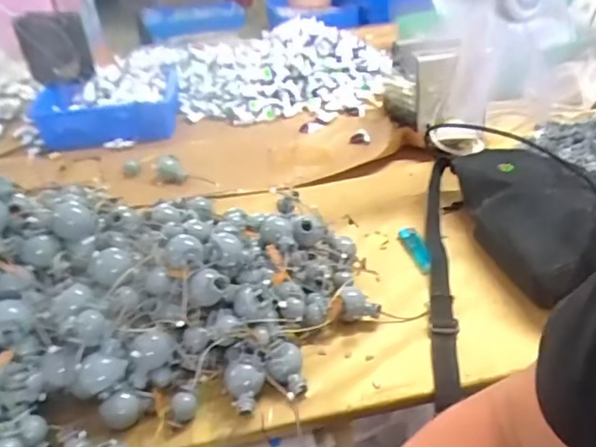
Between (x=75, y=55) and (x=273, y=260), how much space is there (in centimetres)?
64.4

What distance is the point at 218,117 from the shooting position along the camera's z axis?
41.48 inches

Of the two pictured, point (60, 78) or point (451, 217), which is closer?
point (451, 217)

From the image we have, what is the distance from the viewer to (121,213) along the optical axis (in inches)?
23.34

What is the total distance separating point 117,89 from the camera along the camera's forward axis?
0.982m

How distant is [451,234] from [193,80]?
641 millimetres

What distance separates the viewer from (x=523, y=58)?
96.9cm

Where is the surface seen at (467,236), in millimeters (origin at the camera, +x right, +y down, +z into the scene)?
(213, 17, 676)

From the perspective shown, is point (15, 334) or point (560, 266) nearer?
point (15, 334)

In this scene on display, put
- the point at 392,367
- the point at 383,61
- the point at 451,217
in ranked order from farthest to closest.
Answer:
the point at 383,61 > the point at 451,217 > the point at 392,367

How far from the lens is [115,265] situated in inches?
20.24

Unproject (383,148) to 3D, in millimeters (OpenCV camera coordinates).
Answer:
(132, -114, 830)

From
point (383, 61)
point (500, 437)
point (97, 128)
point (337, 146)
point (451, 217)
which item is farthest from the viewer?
point (383, 61)

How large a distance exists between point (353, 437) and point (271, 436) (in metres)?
0.178

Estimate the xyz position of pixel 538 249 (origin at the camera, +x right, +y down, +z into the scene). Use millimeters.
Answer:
(252, 28, 559)

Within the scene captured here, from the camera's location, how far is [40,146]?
0.971m

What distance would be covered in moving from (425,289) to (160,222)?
30.3cm

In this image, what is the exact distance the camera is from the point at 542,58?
1025 mm

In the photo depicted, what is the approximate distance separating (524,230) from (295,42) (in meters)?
0.709

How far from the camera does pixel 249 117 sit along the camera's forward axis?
1020 millimetres

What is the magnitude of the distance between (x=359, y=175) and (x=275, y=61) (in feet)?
1.229

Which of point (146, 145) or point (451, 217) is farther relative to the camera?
point (146, 145)

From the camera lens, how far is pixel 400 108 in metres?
0.955
